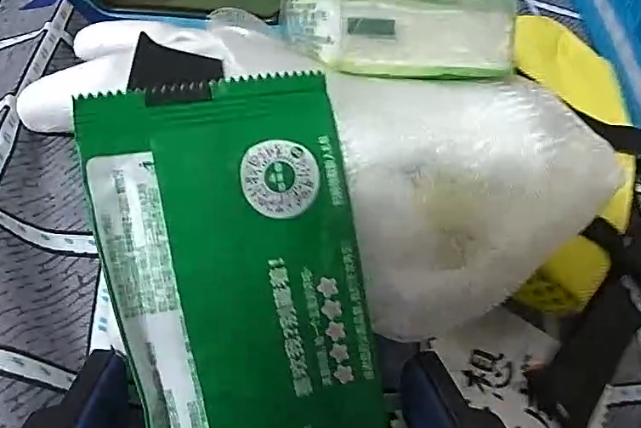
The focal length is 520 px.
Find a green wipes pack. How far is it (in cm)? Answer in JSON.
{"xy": [223, 220], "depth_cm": 10.0}
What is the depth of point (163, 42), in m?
0.133
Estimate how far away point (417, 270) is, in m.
0.104
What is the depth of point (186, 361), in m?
0.095
